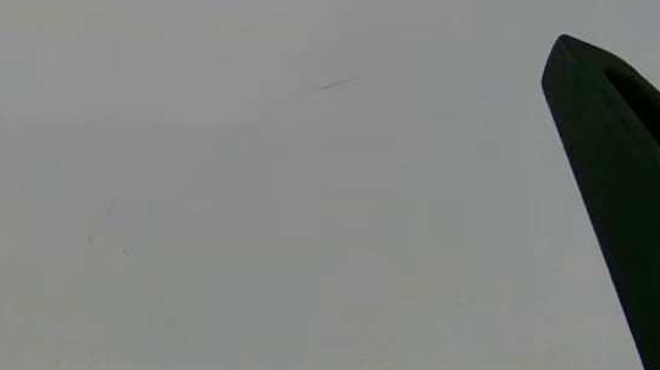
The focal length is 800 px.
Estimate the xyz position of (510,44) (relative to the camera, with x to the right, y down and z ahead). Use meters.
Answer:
(0.078, -0.063, 0.380)

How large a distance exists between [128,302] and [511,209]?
0.486 ft

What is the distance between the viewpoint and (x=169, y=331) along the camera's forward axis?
0.259 meters

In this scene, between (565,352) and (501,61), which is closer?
(565,352)

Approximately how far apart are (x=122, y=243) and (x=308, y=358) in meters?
0.073

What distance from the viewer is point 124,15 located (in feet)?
1.105

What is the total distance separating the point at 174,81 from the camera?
32.1 centimetres

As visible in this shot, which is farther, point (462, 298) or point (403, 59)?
point (403, 59)

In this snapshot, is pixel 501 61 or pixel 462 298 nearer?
pixel 462 298

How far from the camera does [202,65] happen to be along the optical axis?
33.0cm

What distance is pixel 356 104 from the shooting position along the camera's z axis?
0.336 metres

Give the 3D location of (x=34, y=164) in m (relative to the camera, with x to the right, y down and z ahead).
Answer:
(-0.109, -0.007, 0.282)

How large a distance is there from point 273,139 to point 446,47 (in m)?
0.100

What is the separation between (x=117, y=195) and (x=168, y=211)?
1.9 centimetres

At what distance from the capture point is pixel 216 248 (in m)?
0.281

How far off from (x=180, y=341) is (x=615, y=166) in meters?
0.166

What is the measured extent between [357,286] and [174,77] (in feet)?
0.367

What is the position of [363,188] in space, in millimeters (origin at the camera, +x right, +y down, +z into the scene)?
(11, 1, 311)

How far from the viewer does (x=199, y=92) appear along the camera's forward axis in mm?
320

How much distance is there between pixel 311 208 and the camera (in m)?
0.300

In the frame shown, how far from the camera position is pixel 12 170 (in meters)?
0.278
